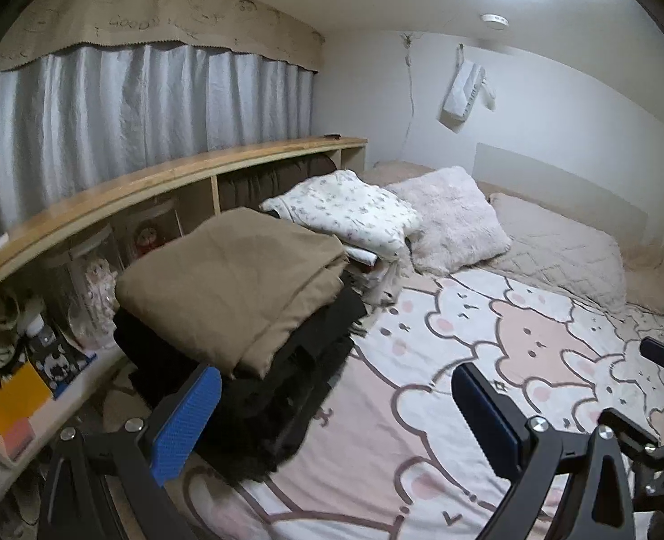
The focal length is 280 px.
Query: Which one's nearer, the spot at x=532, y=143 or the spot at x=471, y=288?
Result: the spot at x=471, y=288
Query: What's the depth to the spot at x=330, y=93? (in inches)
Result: approx. 49.5in
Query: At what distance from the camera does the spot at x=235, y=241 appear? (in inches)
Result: approx. 13.3in
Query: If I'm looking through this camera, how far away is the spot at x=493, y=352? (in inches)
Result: approx. 19.9in
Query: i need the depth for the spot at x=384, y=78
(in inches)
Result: approx. 43.8in
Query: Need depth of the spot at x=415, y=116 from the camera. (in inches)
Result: approx. 45.4in
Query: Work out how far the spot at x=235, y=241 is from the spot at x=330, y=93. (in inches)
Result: approx. 51.1in
